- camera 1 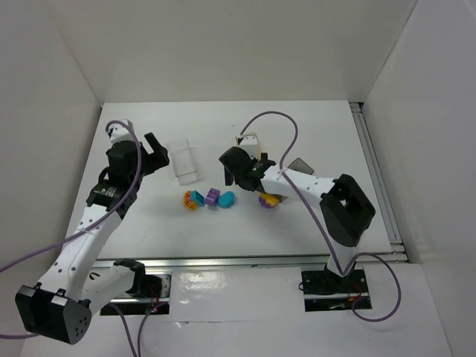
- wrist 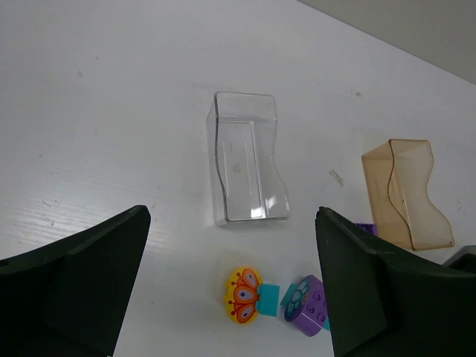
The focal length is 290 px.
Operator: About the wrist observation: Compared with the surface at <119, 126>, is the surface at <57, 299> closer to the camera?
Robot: yes
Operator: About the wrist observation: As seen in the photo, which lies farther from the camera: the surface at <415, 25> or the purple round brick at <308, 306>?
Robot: the surface at <415, 25>
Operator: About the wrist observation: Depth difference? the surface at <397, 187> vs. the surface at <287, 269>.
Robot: 9.1 centimetres
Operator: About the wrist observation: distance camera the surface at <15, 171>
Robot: 32.3 centimetres
